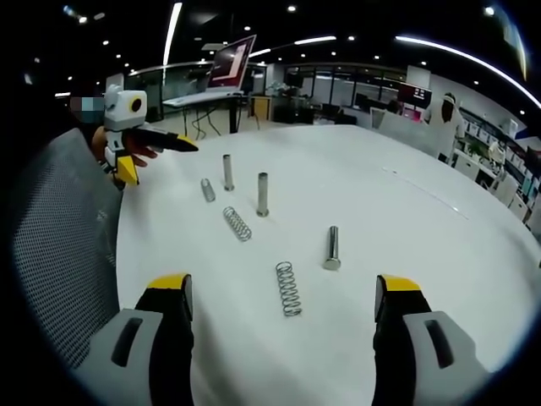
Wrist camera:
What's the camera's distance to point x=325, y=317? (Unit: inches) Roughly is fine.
5

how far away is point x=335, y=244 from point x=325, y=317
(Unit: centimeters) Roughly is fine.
8

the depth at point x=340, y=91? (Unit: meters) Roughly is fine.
4.06

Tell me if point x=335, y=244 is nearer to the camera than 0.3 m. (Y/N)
Y

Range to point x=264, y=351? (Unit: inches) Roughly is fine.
4

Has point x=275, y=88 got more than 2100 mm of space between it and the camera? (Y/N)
Y

